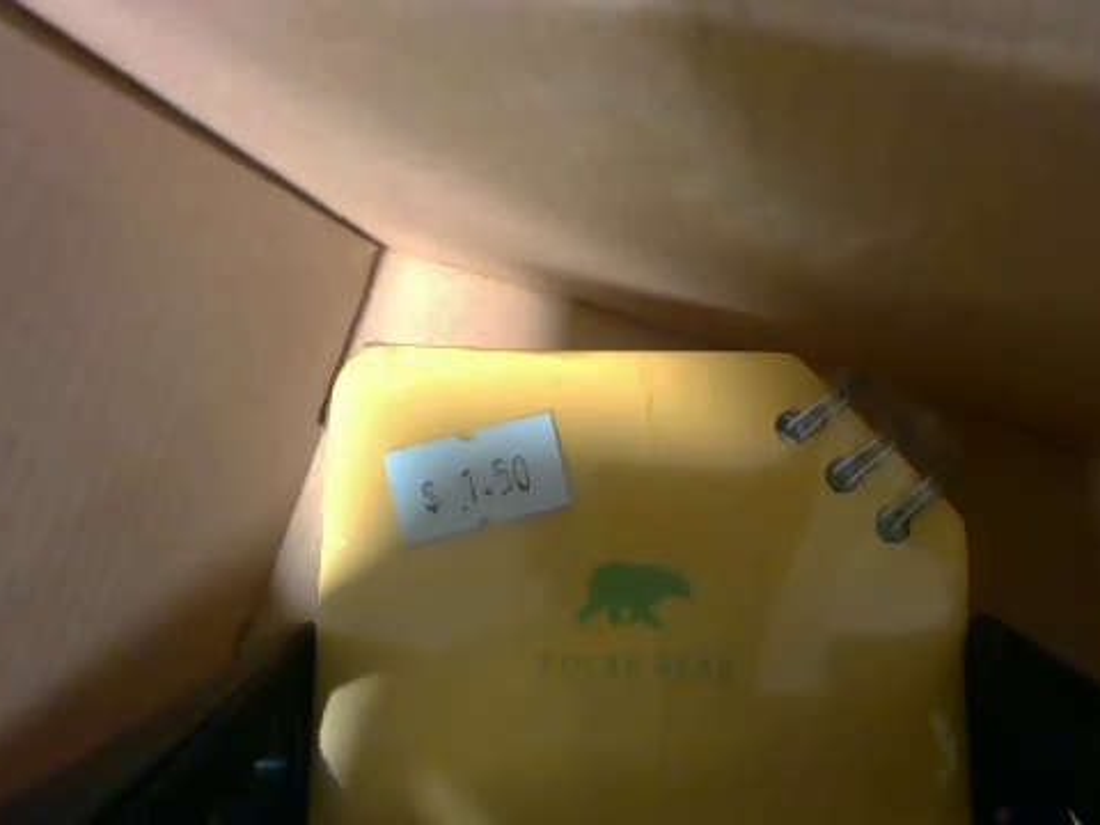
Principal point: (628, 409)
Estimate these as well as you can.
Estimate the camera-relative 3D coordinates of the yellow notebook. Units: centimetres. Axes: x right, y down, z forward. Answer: (0.1, 1.4, 8.7)
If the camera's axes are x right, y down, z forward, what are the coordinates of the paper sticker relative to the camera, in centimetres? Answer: (-1.8, 0.8, 8.8)
